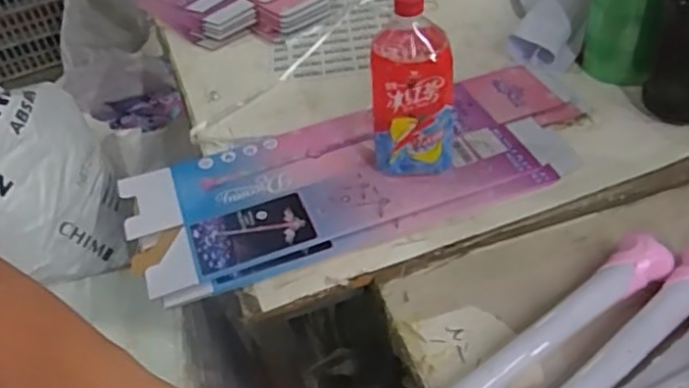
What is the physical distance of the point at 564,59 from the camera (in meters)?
0.962

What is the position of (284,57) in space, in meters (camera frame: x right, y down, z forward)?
(-0.099, -0.223, 1.061)

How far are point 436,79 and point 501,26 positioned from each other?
17.09 inches

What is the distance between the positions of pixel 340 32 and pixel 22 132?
0.527 metres

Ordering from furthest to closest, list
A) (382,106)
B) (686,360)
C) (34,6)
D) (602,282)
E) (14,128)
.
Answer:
(34,6), (14,128), (382,106), (602,282), (686,360)

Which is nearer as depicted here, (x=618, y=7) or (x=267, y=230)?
(x=267, y=230)

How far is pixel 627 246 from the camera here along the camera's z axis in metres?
0.654

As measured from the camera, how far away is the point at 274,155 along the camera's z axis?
2.776 feet

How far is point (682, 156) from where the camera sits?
2.603ft

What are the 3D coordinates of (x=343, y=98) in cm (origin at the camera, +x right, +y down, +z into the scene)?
(-0.3, -13.8, 93.9)

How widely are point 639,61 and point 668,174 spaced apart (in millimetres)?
189

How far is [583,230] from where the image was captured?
28.64 inches

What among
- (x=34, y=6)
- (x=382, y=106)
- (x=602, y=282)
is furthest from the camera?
(x=34, y=6)

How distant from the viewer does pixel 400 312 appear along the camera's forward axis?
0.671m

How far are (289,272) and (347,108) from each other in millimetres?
291

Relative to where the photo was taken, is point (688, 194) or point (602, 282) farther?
point (688, 194)

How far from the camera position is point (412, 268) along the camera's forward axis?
708 millimetres

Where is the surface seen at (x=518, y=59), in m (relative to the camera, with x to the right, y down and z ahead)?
(0.260, -0.202, 0.977)

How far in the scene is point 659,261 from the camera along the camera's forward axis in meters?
0.639

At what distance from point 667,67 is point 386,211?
432mm

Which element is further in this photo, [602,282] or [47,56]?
[47,56]

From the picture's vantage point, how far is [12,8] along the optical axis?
249.5 centimetres

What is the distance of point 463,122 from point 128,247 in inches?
23.25
